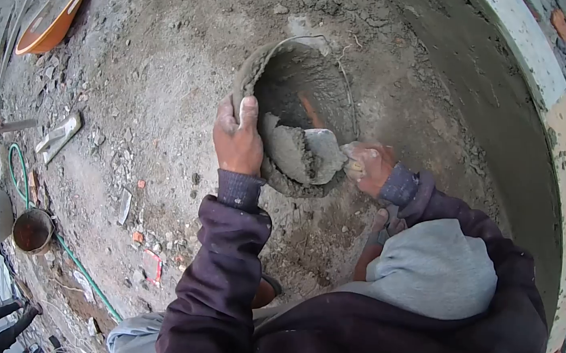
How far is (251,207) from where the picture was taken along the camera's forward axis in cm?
30.1

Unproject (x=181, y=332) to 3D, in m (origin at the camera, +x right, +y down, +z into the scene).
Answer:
(-0.110, 0.173, 0.218)

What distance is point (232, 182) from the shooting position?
27.9 centimetres

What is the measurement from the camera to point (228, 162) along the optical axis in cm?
28.1

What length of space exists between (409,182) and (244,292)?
27.5 cm

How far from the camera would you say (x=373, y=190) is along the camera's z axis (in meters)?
0.35

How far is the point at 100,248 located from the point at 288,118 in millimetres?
821

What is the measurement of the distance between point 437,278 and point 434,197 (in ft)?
0.52

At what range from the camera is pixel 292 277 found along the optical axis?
59.7 centimetres

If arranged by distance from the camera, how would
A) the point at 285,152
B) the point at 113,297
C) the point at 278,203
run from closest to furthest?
the point at 285,152 < the point at 278,203 < the point at 113,297

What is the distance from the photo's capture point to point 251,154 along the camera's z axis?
0.28 metres

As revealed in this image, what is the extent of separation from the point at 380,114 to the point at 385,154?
0.22 m

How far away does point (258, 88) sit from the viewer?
45.9 cm

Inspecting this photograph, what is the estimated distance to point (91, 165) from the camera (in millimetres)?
662

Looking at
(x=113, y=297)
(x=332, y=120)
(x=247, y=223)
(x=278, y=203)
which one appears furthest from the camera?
(x=113, y=297)

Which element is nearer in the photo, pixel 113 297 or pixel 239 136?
pixel 239 136

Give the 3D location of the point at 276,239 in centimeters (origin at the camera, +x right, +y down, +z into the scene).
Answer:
(-1.5, 15.2, 58.4)

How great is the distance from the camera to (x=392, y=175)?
13.20 inches

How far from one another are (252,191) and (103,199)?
2.227ft

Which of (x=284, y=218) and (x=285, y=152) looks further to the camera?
(x=284, y=218)

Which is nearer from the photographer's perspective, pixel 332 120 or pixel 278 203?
pixel 332 120

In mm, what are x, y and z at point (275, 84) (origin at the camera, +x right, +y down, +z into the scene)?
(-11, -182, 466)

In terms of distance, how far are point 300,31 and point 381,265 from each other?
1.674 feet
